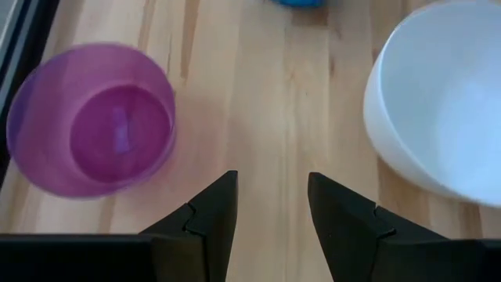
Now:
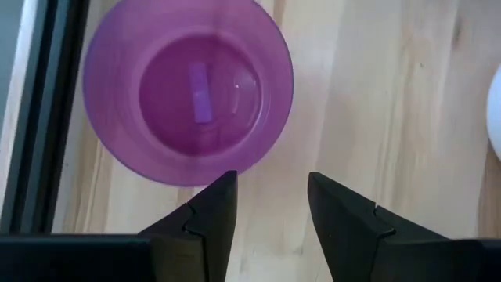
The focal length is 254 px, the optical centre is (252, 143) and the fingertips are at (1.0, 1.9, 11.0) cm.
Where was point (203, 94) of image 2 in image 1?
[123, 130]
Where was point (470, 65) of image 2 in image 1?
[346, 90]
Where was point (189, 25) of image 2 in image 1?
[113, 79]
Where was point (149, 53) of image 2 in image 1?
[80, 102]
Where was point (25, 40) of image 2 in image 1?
out of view
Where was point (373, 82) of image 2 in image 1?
[267, 109]
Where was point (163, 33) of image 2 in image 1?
[93, 87]
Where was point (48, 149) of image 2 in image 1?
out of view
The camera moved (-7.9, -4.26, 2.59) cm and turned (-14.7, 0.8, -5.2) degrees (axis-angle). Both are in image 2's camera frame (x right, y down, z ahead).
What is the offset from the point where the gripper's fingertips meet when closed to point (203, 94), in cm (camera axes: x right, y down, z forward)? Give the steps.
In image 1: (123, 130)
Lens distortion: small
Corrected for the turn = (123, 130) rotated by (14.7, -0.8, 5.2) degrees = (116, 49)
Parallax in x = 116 - 203 = -87 px
Pixels from centre = 116 - 252 = -136 px
Depth = (focal length * move right - pixels from centre * move ahead) / parallax = (254 * (-7.9) - (-136) * 2.59) / (-87) = (-2006.6 - (-352.24)) / (-87) = -1654.36 / (-87) = 19.0 cm
Right of the camera = (x - centre x) * depth / focal length = (203 - 252) * 19.0 / 254 = -3.7 cm
Down from the camera = (y - centre y) * depth / focal length = (94 - 143) * 19.0 / 254 = -3.7 cm
From the fingertips = (right, down, depth) - fingertips = (-3.7, -3.7, 19.0) - (1.0, 1.9, 11.0) = (-4.7, -5.6, 8.0) cm
Between the fingers? no
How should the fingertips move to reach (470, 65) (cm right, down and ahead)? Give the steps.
In image 1: (346, 90)
Lens distortion: small
Corrected for the turn = (346, 90) rotated by (14.7, -0.8, 5.2) degrees = (358, 27)
Parallax in x = 358 - 470 = -112 px
Pixels from centre = 358 - 252 = 106 px
Depth = (focal length * move right - pixels from centre * move ahead) / parallax = (254 * (-7.9) - 106 * 2.59) / (-112) = (-2006.6 - 274.54) / (-112) = -2281.14 / (-112) = 20.4 cm
Right of the camera ~ 17.8 cm
Down from the camera ~ -6.3 cm
From the fingertips = (right, down, depth) - fingertips = (17.8, -6.3, 20.4) - (1.0, 1.9, 11.0) = (16.8, -8.2, 9.4) cm
Between the fingers? no
